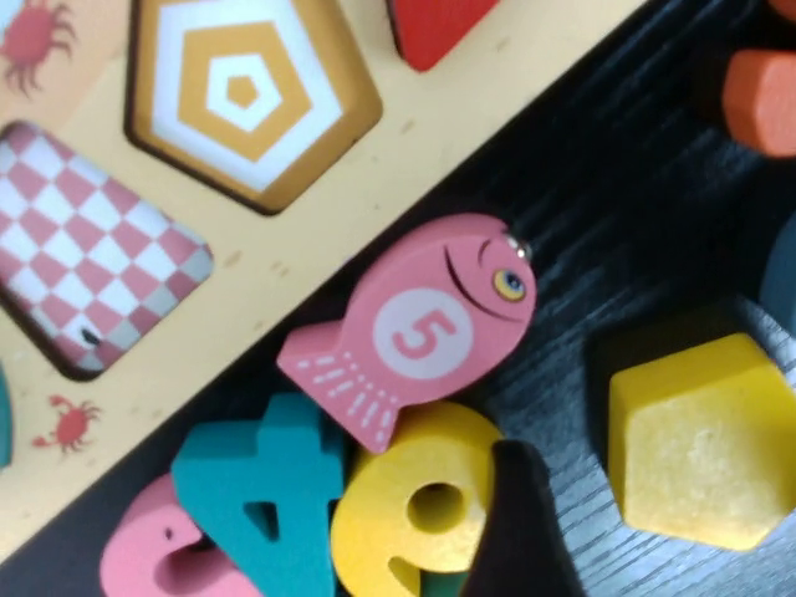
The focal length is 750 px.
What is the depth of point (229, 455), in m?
0.125
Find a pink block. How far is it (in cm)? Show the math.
Position in the image: (440, 310)
Edges: (324, 409), (519, 241)
Apparent size = √((519 - 324)² + (409 - 241)²) = 257 px
True size ≈ 4.0 cm
Depth = focal length × true size / apparent size = 750 × 4.0 / 257 = 11.7 cm
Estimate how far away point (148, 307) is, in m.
0.124
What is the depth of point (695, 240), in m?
0.119
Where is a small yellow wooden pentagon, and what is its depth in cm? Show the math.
Position in the image: (703, 416)
Edges: (702, 345), (702, 541)
Apparent size = 541 - 345 = 196 px
True size ≈ 3.3 cm
Depth = focal length × true size / apparent size = 750 × 3.3 / 196 = 12.6 cm
